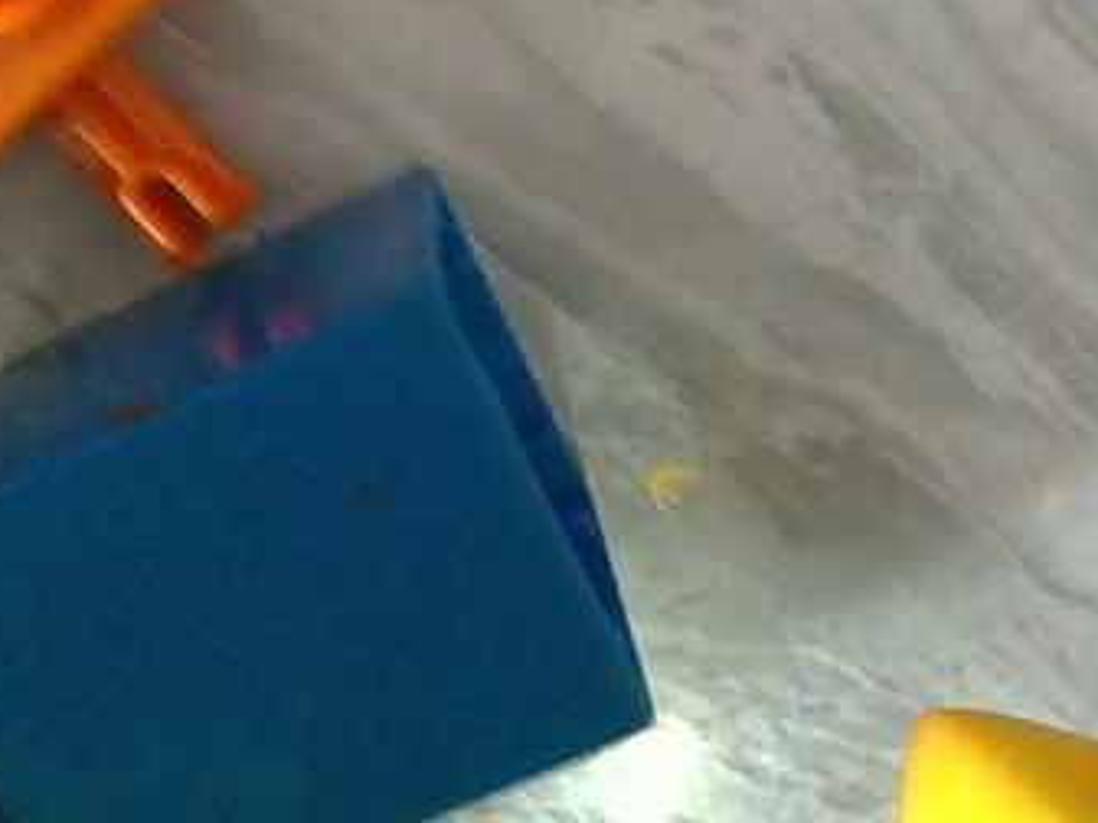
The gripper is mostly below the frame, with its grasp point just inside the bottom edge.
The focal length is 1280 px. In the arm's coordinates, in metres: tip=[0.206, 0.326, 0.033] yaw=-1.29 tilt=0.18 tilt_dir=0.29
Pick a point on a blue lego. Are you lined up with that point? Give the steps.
Blue lego: pixel (256, 563)
Spot straight below the gripper: (464, 654)
Gap right in the picture ≈ -0.012 m
Gap up in the picture ≈ 0.026 m
Picture right, in the arm's axes = (cos(yaw), sin(yaw)) = (cos(-1.29), sin(-1.29)) = (0.277, -0.961)
Picture up, in the arm's axes = (-sin(yaw), cos(yaw)) = (0.961, 0.277)
Move = gap right · picture right + gap up · picture up = -0.012 · (0.277, -0.961) + 0.026 · (0.961, 0.277) = (0.022, 0.019) m
New position = tip + move = (0.206, 0.326) + (0.022, 0.019) = (0.228, 0.345) m
Distance to move = √(0.022² + 0.019²) = 0.029 m
Lined up (within 0.02 m)? 0.029 ≥ 0.02, so no
